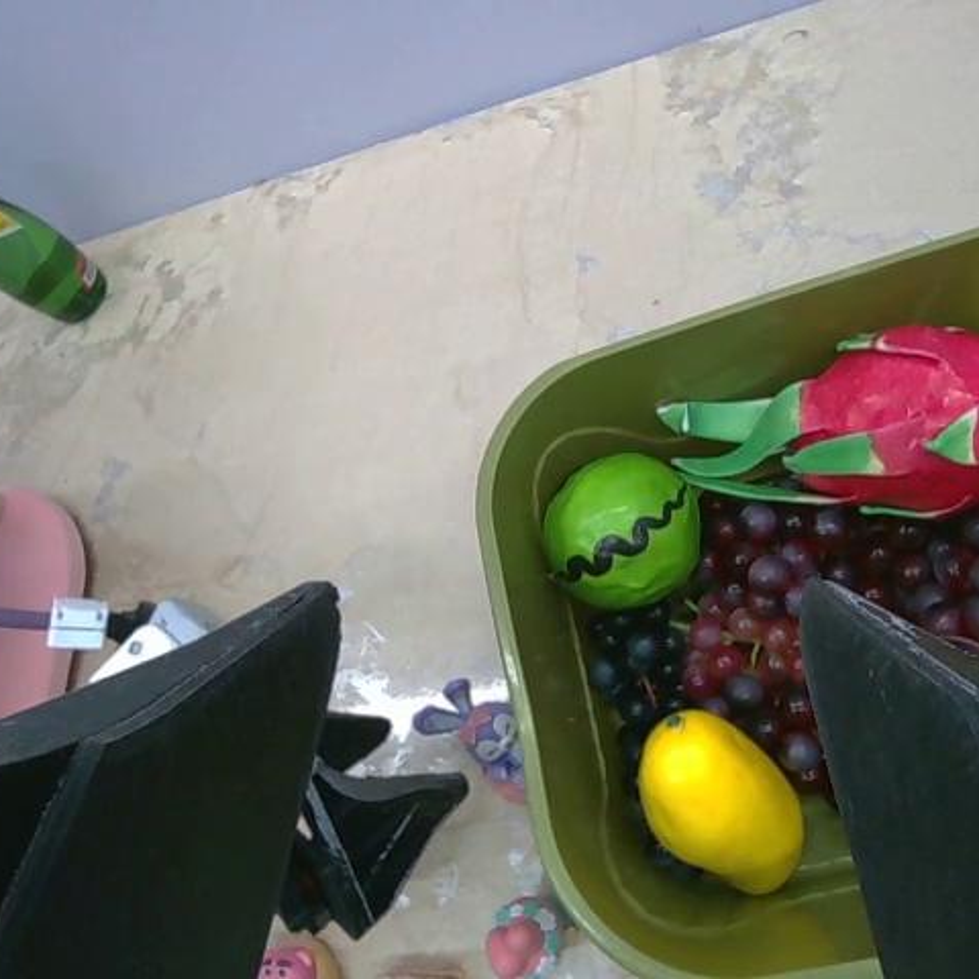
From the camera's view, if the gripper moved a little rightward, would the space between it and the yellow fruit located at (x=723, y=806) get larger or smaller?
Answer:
Smaller.
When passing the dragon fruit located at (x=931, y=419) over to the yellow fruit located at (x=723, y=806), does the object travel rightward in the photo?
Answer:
No.
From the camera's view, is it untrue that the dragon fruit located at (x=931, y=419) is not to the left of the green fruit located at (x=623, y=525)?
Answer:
No.
